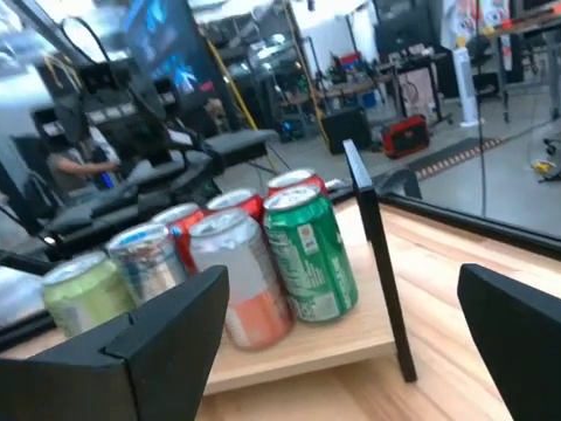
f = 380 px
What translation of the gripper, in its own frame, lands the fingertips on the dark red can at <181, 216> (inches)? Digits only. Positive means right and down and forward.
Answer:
[-5.7, 3.4, 10.5]
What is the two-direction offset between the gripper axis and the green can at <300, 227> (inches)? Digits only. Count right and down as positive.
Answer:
[-0.8, 2.7]
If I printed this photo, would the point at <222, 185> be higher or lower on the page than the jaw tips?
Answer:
higher
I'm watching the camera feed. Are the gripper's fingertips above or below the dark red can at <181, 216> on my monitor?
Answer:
below
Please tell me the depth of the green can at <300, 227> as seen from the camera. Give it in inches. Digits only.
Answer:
12.5
